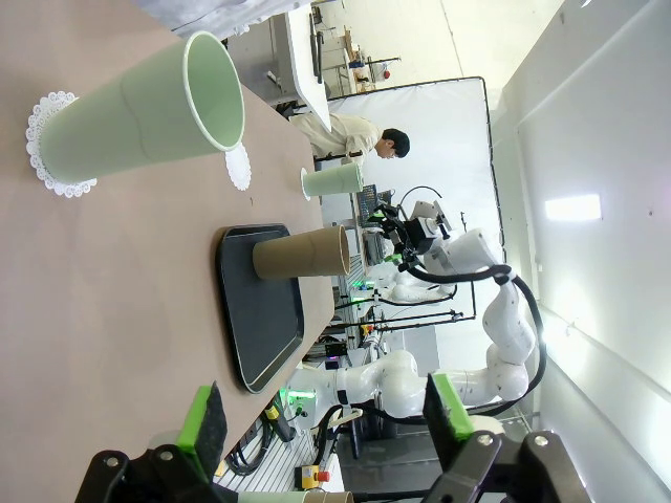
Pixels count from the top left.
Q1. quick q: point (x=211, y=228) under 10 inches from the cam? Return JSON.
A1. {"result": false}

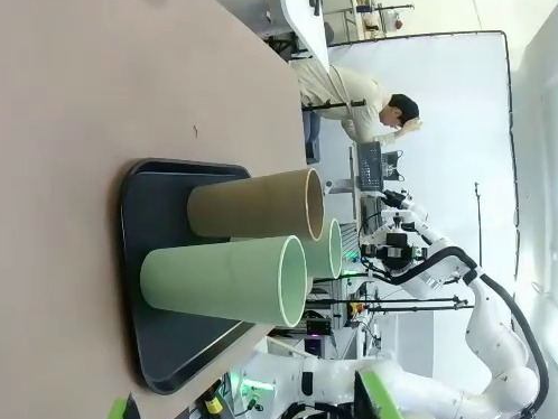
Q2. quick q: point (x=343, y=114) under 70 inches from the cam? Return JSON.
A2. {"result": false}

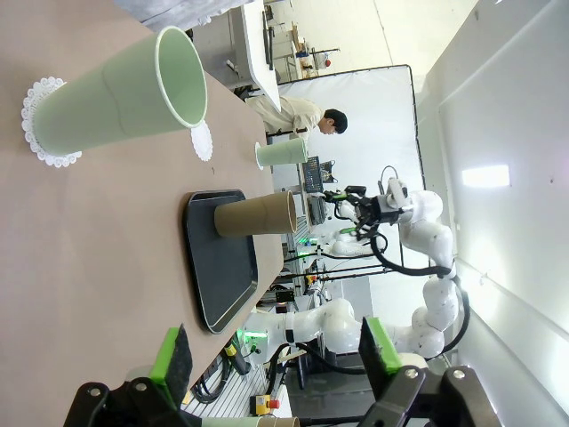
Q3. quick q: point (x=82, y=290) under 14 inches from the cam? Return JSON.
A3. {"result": true}

